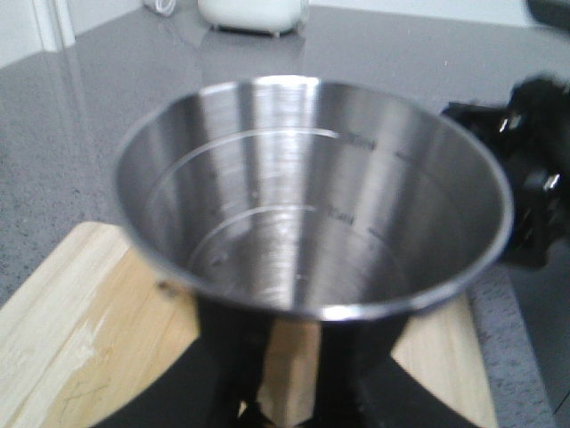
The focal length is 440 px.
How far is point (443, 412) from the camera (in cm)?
6.1
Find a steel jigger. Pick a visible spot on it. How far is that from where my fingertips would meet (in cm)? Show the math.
Where the fingertips would meet: pixel (284, 321), depth ≈ 11.6 cm
Steel jigger: pixel (312, 197), depth ≈ 12.0 cm
Forward = object depth − fingertip depth = 12.0 − 11.6 = 0.4 cm
Right of the fingertips ≈ 0.8 cm
Down from the fingertips ≈ -3.3 cm
Distance = √(forward² + right² + down²) = √(0.4² + 0.8² + (-3.3)²) = 3.4 cm
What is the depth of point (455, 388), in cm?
23.4
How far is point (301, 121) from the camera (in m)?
0.110
